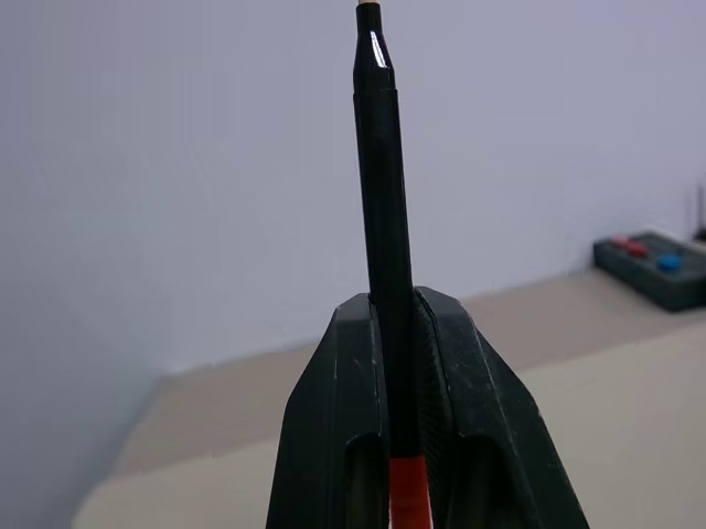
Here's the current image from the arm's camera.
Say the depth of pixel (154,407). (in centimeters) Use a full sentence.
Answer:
From the viewpoint of this photo, pixel (154,407) is 52.7 centimeters away.
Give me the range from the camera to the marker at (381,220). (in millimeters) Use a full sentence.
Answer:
The marker at (381,220) lies at roughly 90 millimeters from the camera.
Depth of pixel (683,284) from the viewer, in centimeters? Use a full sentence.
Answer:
The camera sees pixel (683,284) at a depth of 46.8 centimeters.
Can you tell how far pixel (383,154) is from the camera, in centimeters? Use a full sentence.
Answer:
The distance from the camera to pixel (383,154) is 8.8 centimeters.
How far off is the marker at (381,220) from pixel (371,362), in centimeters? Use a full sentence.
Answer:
distance from pixel (371,362) to the marker at (381,220) is roughly 3.3 centimeters
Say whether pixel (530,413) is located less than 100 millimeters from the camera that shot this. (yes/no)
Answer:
Yes.
